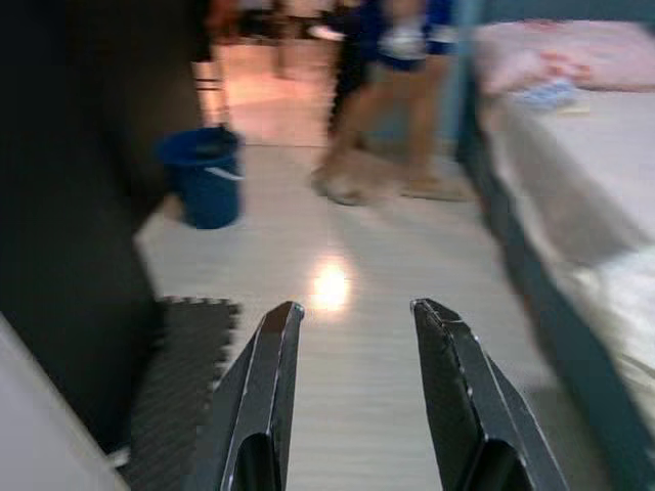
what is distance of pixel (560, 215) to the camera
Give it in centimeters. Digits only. 100.6
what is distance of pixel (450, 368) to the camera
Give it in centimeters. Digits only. 8.2
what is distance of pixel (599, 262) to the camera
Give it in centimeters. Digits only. 85.9
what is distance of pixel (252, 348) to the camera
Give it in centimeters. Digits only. 8.5
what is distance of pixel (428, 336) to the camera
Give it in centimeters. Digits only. 9.6
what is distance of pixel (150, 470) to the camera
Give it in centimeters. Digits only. 85.7
